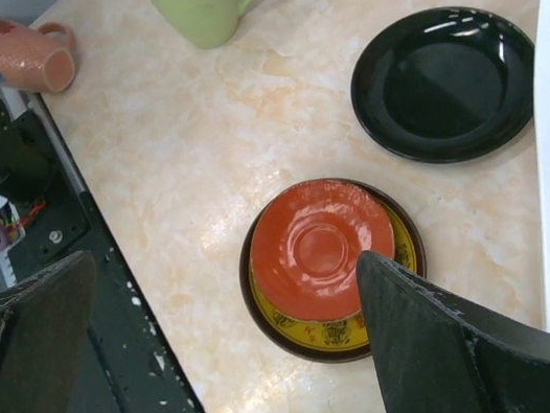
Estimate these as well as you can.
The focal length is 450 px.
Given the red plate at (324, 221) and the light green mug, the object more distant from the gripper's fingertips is the light green mug.
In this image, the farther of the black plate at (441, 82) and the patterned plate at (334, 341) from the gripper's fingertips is the black plate.
